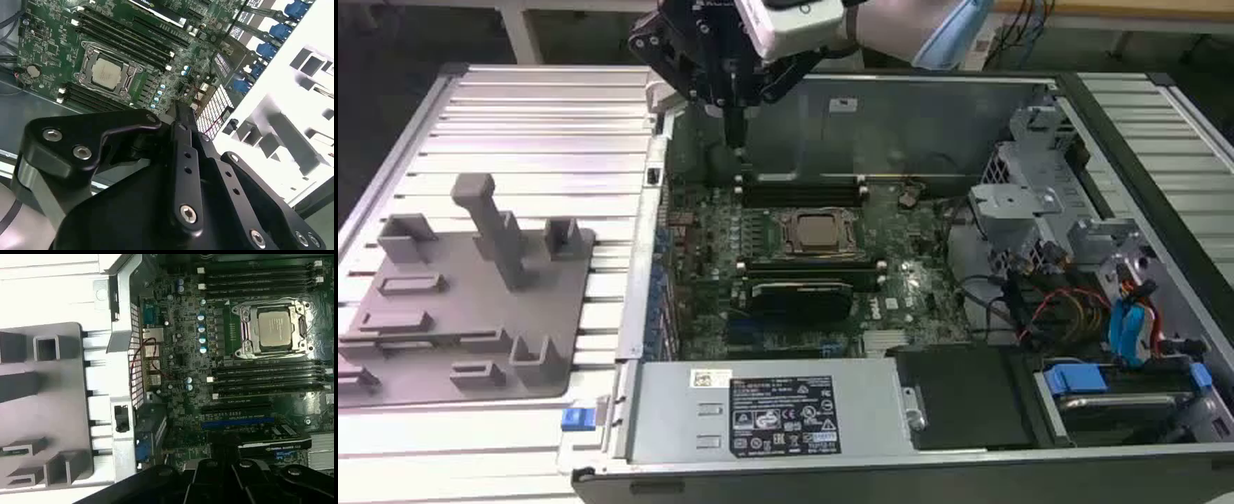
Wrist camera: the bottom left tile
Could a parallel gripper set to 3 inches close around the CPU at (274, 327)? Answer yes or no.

Yes.

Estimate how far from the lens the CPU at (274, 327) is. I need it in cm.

35.2 centimeters.

